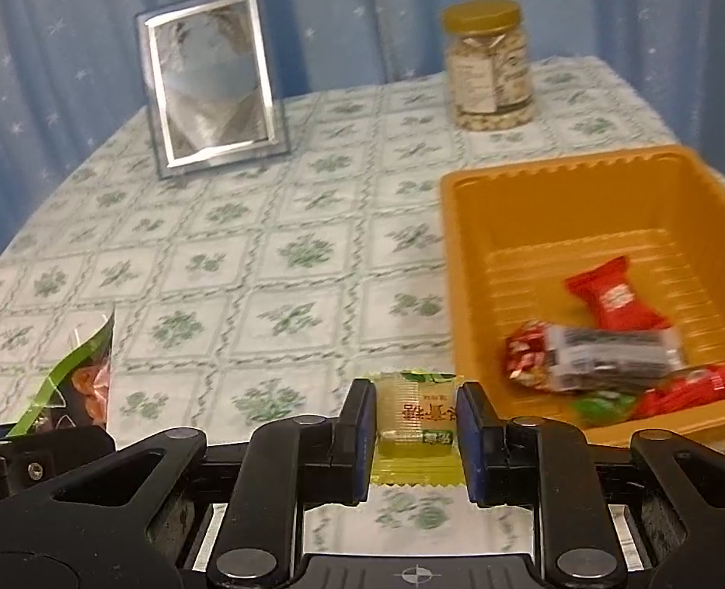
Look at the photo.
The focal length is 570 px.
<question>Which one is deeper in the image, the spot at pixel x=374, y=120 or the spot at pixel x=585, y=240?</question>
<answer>the spot at pixel x=374, y=120</answer>
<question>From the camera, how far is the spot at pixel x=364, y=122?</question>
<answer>74.0 cm</answer>
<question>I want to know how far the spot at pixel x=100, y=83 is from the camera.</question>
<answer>93.6 cm</answer>
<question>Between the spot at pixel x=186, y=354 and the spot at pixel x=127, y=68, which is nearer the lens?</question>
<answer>the spot at pixel x=186, y=354</answer>
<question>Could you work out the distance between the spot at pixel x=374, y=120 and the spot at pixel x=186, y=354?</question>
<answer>42.5 cm</answer>
